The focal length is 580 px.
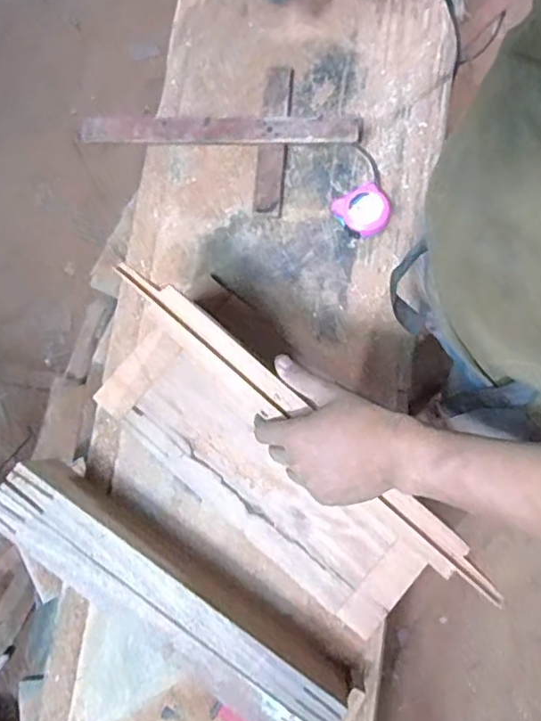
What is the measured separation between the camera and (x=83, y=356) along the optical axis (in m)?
1.46

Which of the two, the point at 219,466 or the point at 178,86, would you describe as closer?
the point at 219,466

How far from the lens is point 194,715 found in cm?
74.1

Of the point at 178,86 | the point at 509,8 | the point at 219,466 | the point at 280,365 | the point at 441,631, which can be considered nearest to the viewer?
the point at 280,365

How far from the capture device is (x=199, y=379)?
0.76 metres

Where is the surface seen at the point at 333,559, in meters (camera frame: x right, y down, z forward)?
(0.080, 0.247, 0.723)

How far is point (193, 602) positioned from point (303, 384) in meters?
0.31

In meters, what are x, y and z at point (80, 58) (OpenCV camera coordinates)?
(-0.636, -1.025, 2.014)

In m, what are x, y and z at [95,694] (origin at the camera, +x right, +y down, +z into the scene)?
(-0.219, 0.423, 0.764)

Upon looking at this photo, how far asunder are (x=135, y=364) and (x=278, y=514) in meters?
0.27

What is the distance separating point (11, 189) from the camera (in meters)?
1.87

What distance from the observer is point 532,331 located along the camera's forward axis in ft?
1.20

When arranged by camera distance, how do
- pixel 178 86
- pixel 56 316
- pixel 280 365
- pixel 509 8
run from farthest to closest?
1. pixel 56 316
2. pixel 509 8
3. pixel 178 86
4. pixel 280 365

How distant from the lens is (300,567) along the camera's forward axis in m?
0.72

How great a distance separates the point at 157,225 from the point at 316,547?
0.49 metres

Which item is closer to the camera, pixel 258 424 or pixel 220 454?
pixel 258 424

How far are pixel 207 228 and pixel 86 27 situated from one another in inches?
61.62

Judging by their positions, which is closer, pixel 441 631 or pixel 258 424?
pixel 258 424

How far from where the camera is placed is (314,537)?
72.4 cm

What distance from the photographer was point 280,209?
2.624ft

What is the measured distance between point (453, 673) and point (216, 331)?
116.4cm

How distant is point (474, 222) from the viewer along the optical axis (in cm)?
34.7

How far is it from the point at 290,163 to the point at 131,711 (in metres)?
0.75
